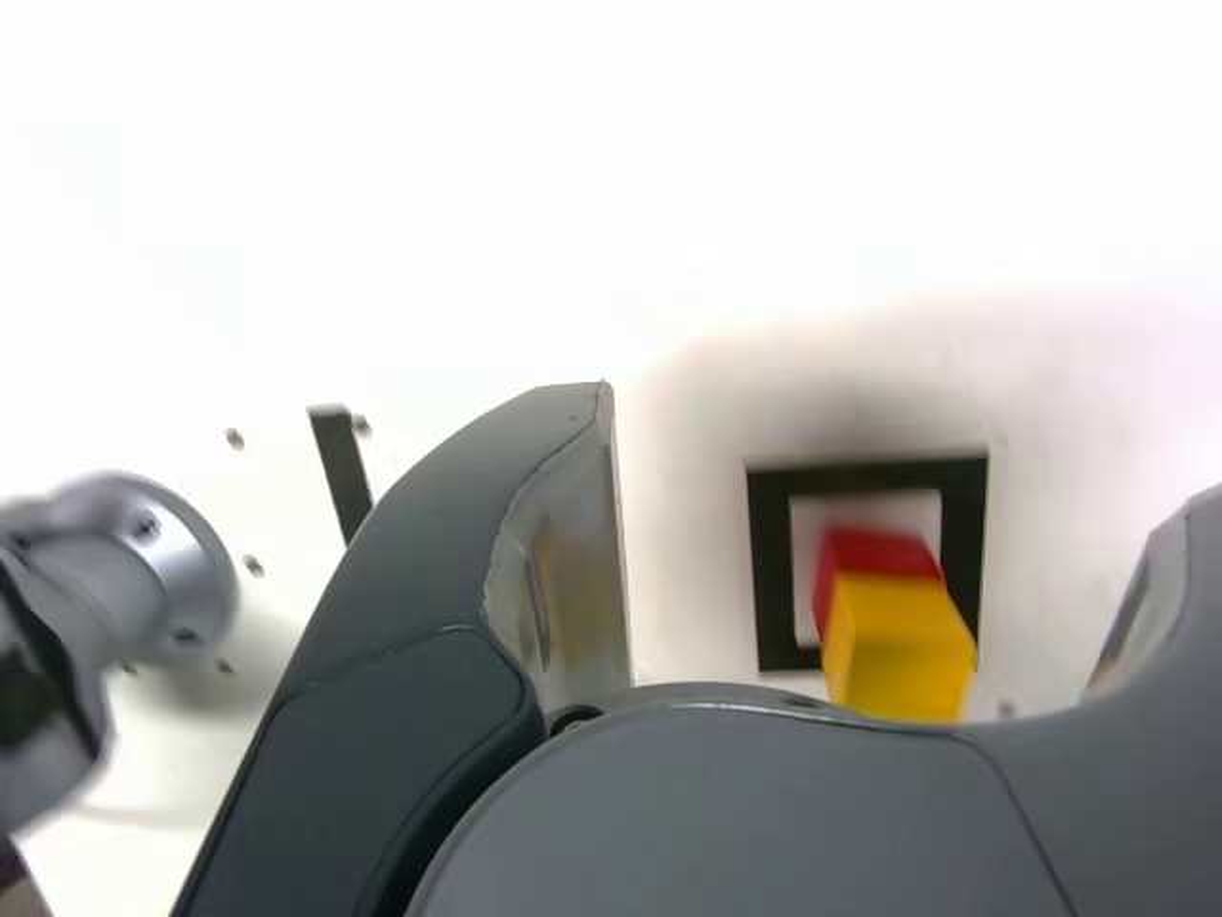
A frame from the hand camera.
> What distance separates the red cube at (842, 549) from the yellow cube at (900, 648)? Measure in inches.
2.5
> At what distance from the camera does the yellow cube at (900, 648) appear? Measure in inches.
9.8
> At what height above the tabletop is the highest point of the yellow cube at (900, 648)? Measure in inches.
3.2
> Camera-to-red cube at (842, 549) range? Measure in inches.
12.0
